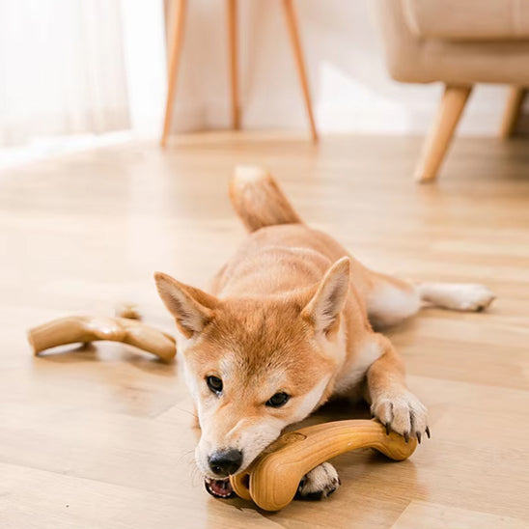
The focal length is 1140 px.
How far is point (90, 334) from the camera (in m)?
1.20
